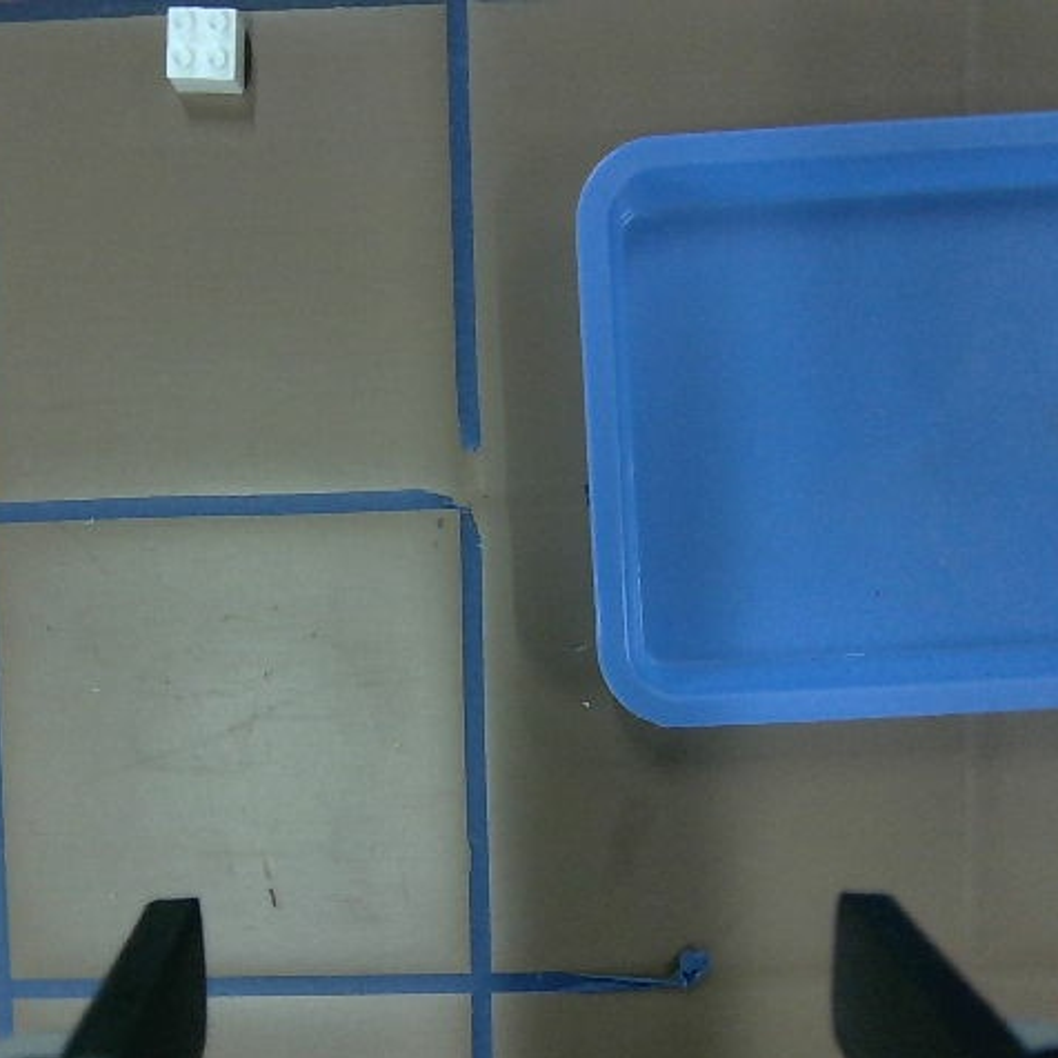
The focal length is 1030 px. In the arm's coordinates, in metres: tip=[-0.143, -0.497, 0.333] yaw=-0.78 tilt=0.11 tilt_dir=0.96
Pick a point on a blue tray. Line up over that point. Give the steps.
Blue tray: at (865, 338)
Going straight down, the gripper lands at: (489, 652)
Error right in the picture ≈ 0.181 m
Error up in the picture ≈ 0.147 m
Picture right, in the arm's axes = (cos(yaw), sin(yaw)) = (cos(-0.78), sin(-0.78)) = (0.711, -0.703)
Picture up, in the arm's axes = (-sin(yaw), cos(yaw)) = (0.703, 0.711)
Move = error right × picture right + error up × picture up = 0.181 × (0.711, -0.703) + 0.147 × (0.703, 0.711) = (0.232, -0.023) m
Goal = tip + move = (-0.143, -0.497) + (0.232, -0.023) = (0.089, -0.520) m
Length of the move = √(0.232² + (-0.023)²) = 0.233 m
Lined up before moving (within 0.02 m)? 0.233 ≥ 0.02, so no
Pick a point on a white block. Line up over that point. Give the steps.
White block: at (203, 34)
Going straight down, the gripper lands at: (489, 652)
Error right in the picture ≈ -0.126 m
Error up in the picture ≈ 0.291 m
Picture right, in the arm's axes = (cos(yaw), sin(yaw)) = (cos(-0.78), sin(-0.78)) = (0.711, -0.703)
Picture up, in the arm's axes = (-sin(yaw), cos(yaw)) = (0.703, 0.711)
Move = error right × picture right + error up × picture up = -0.126 × (0.711, -0.703) + 0.291 × (0.703, 0.711) = (0.115, 0.295) m
Goal = tip + move = (-0.143, -0.497) + (0.115, 0.295) = (-0.028, -0.202) m
Length of the move = √(0.115² + 0.295²) = 0.317 m
Lined up before moving (within 0.02 m)? 0.317 ≥ 0.02, so no
